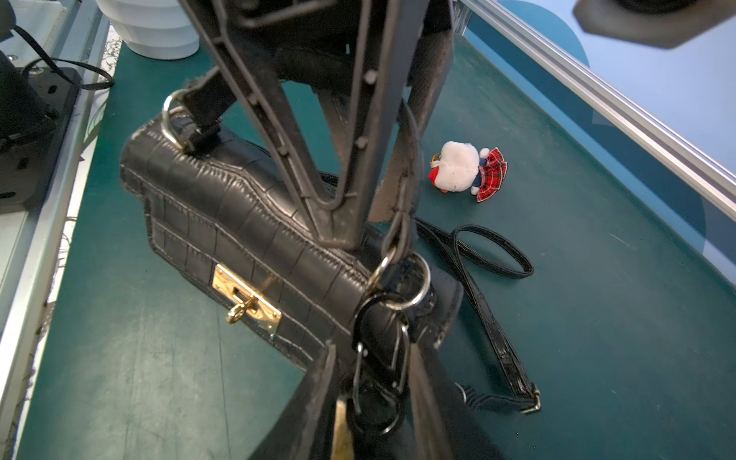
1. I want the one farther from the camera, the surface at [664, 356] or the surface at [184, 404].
the surface at [664, 356]
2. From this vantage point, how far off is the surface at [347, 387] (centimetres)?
11.5 centimetres
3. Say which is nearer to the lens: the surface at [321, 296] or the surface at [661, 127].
the surface at [321, 296]
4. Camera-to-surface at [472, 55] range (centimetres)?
65.1 centimetres
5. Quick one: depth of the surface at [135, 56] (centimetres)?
37.4 centimetres
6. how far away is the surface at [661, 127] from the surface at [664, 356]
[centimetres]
31.7 centimetres
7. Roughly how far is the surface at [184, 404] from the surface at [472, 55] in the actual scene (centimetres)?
79.9 centimetres
